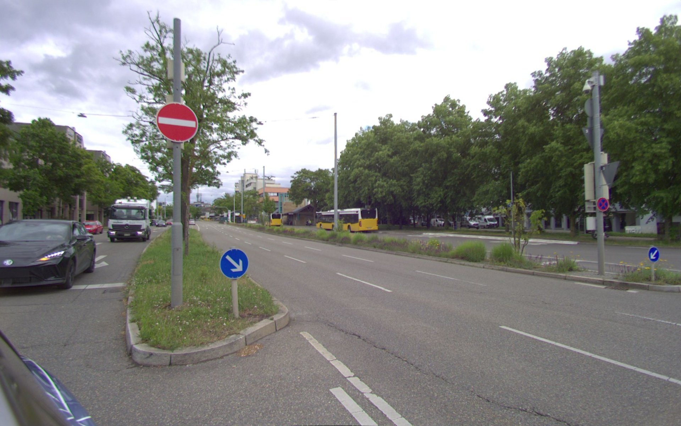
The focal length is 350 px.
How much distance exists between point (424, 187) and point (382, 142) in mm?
10545

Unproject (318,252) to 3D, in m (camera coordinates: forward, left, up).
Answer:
(20.58, 0.97, -2.31)

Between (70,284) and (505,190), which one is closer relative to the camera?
(70,284)

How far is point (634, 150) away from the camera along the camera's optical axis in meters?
22.1

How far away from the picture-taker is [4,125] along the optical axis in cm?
1803

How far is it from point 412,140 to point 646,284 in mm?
36805

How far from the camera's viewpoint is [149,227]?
29.9 metres

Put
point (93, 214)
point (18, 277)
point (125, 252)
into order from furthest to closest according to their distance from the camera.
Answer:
point (93, 214)
point (125, 252)
point (18, 277)

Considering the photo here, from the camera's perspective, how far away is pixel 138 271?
10173 millimetres

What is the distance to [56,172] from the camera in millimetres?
39557

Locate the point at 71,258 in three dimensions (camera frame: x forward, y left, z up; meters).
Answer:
(8.21, 6.11, -1.05)

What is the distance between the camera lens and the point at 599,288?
9.53 meters

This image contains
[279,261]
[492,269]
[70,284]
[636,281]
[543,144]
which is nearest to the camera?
[70,284]

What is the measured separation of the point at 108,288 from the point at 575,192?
31267 millimetres

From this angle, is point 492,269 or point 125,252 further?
point 125,252

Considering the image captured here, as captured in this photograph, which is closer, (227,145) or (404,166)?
(227,145)

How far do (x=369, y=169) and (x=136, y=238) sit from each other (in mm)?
29582

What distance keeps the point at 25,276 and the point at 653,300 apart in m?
13.9

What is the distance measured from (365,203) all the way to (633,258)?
106 feet

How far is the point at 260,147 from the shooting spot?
12907 mm

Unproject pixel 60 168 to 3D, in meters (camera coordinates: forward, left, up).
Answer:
(40.15, 31.15, 4.77)

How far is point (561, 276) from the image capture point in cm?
1104

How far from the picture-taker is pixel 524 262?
12593 millimetres
